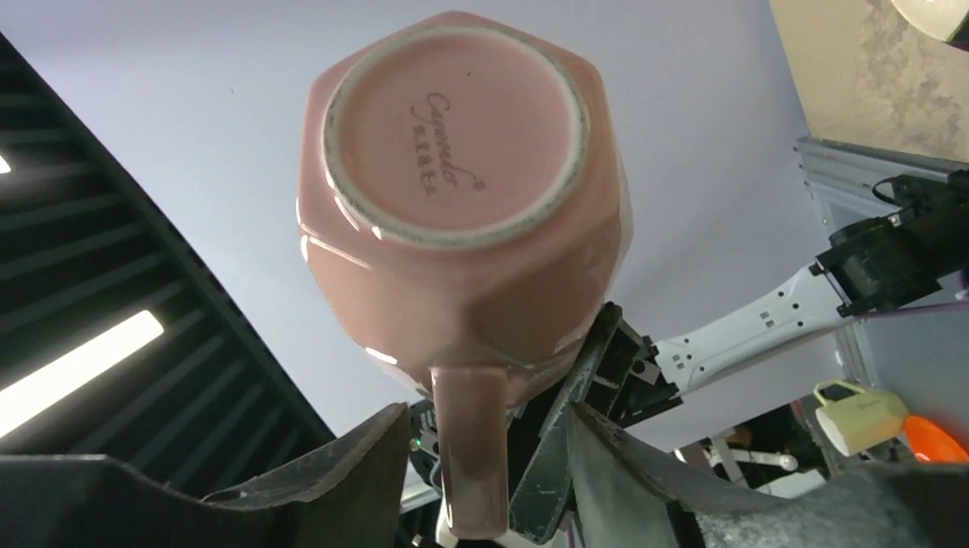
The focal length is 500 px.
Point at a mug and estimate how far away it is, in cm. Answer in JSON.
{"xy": [859, 419], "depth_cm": 79.7}
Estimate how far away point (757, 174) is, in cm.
74.5
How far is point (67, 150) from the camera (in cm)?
185.1
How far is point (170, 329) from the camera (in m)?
2.02
